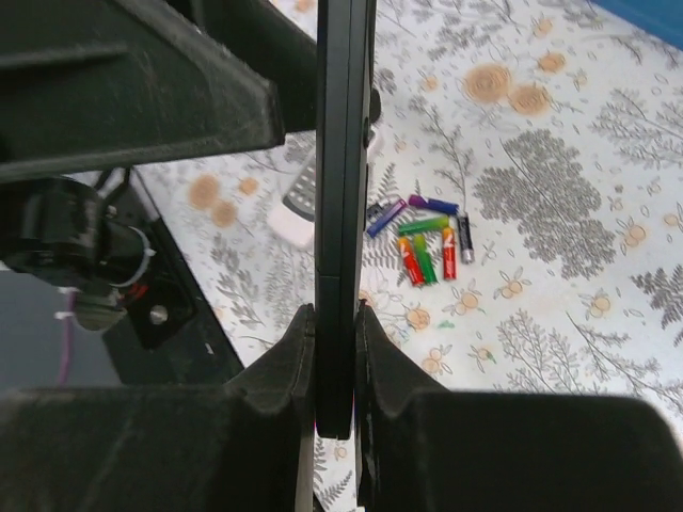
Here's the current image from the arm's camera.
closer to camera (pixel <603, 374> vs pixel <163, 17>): pixel <163, 17>
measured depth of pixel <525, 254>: 332 millimeters
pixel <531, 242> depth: 333 millimeters
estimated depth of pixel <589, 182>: 329 millimeters
